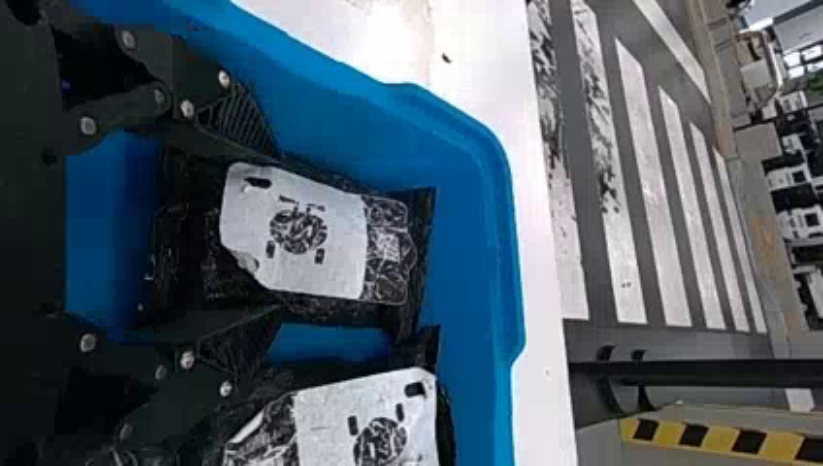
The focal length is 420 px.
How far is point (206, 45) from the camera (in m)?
0.148
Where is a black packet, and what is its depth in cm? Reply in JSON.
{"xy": [198, 276], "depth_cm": 16.6}
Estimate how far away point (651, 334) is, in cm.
246.5
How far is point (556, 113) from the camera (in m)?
2.245
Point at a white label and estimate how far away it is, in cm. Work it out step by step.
Position in the image: (292, 222)
Endpoints: (219, 220), (367, 242)
Size in the image = √((367 - 219)² + (242 - 220)²) = 150 px
Actual size ≈ 6.6 cm
Depth = focal length × actual size / size in the image = 420 × 6.6 / 150 = 18.5 cm
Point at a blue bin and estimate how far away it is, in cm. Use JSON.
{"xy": [379, 131], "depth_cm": 20.4}
